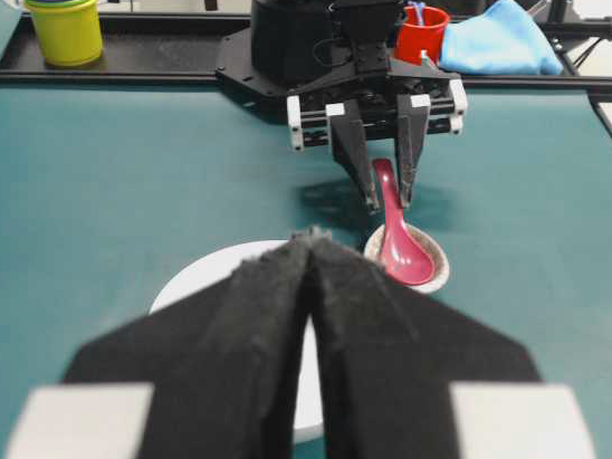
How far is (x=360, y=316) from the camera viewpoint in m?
0.081

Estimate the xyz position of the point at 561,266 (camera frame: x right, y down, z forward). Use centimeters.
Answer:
(19.1, 2.8, 53.2)

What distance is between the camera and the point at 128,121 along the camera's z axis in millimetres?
678

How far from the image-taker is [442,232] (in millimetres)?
559

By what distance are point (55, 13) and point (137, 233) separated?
0.306 meters

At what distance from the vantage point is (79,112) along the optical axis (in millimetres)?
688

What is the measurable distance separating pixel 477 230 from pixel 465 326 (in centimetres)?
50.1

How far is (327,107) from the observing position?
0.517 meters

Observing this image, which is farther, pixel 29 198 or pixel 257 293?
pixel 29 198

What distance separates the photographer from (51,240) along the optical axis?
0.537 metres

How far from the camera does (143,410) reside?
0.063 m

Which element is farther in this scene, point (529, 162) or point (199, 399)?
point (529, 162)

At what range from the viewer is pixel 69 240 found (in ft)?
1.763

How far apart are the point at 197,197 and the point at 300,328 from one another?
1.588 ft

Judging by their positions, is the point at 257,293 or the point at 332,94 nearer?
the point at 257,293

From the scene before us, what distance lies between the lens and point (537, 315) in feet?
1.614

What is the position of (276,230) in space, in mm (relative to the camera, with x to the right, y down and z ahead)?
(-23, 1, 555)

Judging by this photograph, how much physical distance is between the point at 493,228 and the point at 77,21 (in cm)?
47.0

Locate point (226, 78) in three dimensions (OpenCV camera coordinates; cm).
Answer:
(-8.0, -15.2, 71.5)

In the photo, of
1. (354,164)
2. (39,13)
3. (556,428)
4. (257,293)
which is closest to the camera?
(556,428)

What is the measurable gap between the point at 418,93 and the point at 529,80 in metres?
0.277

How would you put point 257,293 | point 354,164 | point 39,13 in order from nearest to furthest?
1. point 257,293
2. point 354,164
3. point 39,13
